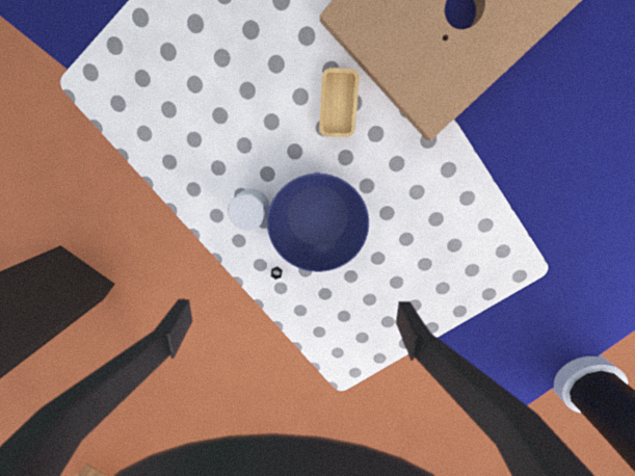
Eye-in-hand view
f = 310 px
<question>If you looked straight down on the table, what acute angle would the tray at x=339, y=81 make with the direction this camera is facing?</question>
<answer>1 degree</answer>
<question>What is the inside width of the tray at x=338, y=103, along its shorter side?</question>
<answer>35 millimeters</answer>
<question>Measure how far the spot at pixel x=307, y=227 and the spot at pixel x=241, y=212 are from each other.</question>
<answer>93 millimeters</answer>
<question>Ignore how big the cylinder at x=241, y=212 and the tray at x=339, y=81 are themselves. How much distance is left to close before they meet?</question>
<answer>109 millimeters</answer>
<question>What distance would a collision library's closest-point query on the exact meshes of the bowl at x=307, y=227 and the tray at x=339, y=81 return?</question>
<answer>47 millimeters</answer>
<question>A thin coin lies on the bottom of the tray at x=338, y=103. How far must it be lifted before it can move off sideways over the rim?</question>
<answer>9 millimeters</answer>
